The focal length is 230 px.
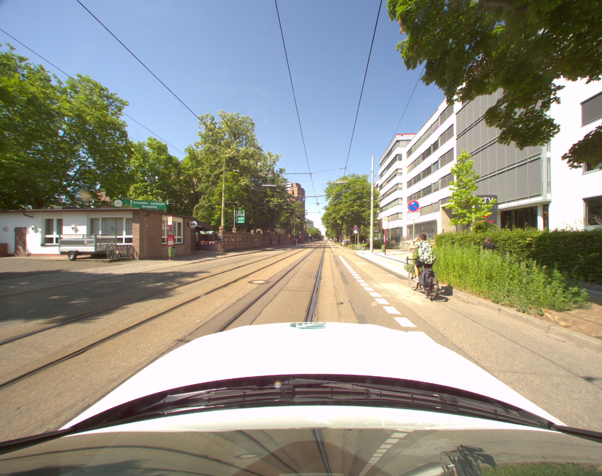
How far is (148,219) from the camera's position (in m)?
15.9

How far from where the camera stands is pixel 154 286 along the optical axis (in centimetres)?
722

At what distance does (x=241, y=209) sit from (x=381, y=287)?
1008 inches

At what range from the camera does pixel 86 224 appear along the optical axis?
1555 cm

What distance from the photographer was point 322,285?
726cm

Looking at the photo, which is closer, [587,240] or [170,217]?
[587,240]

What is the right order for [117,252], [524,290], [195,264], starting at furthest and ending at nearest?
1. [117,252]
2. [195,264]
3. [524,290]

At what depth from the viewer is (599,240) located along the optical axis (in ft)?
23.5

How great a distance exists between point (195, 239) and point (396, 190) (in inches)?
1623

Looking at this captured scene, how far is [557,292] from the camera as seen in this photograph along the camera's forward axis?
4.59m

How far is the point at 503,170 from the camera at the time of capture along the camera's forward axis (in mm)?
20436

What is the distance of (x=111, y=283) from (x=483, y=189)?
98.4 ft

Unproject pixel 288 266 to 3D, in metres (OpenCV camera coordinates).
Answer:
(-0.91, 1.59, 12.40)

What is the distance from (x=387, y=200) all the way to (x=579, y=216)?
1595 inches

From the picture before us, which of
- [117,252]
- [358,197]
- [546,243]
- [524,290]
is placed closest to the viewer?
[524,290]

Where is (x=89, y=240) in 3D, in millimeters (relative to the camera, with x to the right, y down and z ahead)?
(-13150, 253, 13708)

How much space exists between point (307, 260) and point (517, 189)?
1890 centimetres

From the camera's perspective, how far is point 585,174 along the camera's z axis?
1449 centimetres

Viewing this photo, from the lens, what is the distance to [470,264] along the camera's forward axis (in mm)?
6835

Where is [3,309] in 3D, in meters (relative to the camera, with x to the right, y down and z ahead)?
(-6.43, 1.53, 4.80)

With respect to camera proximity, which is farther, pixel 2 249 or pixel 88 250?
pixel 2 249

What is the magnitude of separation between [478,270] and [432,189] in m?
33.7

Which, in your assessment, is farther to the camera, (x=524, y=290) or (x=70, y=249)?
(x=70, y=249)
